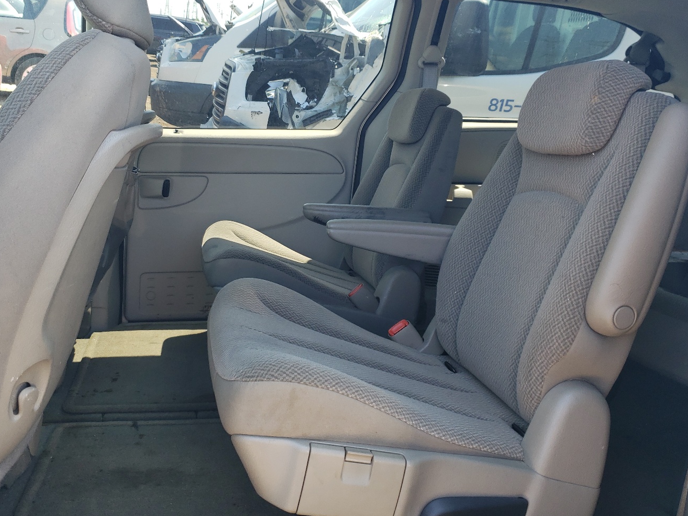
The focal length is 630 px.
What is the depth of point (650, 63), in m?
2.216
